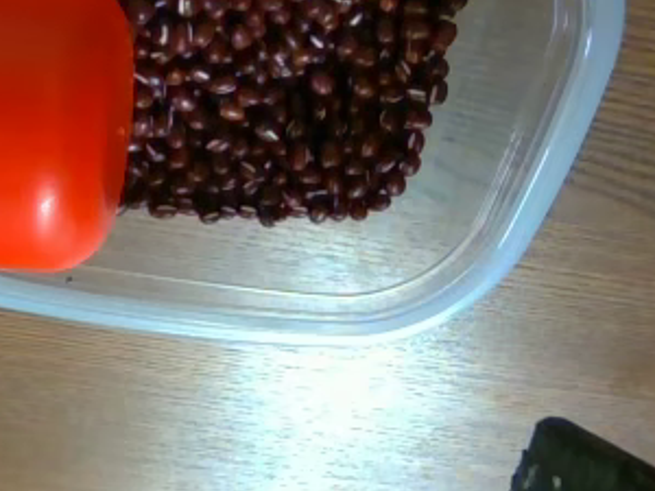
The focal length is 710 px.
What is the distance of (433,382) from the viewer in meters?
0.30

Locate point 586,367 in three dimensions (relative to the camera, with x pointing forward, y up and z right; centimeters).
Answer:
(30.9, -4.7, 9.9)

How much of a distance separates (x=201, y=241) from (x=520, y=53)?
0.388 ft

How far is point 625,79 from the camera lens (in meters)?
0.24

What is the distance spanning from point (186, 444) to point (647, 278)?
189 mm

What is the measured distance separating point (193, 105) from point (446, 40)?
68 mm

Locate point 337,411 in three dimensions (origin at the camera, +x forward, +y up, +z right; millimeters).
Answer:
(304, -68, 2)

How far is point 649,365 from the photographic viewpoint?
1.028 feet

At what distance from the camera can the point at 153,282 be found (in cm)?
25.2

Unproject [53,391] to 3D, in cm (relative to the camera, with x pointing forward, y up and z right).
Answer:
(27.4, -5.9, -11.0)

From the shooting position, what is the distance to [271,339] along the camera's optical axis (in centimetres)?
27.2

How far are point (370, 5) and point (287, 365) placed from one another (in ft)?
0.49

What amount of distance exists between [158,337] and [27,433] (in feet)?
0.25

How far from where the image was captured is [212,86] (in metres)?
0.17

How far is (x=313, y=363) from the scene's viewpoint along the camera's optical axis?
0.938ft

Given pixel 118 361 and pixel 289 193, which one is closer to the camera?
pixel 289 193

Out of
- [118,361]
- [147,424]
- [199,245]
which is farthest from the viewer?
[147,424]

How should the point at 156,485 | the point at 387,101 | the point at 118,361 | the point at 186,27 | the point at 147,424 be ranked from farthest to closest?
the point at 156,485
the point at 147,424
the point at 118,361
the point at 387,101
the point at 186,27

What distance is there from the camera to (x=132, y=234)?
9.41 inches

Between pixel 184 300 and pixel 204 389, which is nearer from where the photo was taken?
pixel 184 300

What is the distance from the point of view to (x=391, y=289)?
0.889 feet

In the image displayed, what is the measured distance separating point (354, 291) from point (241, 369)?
0.183ft
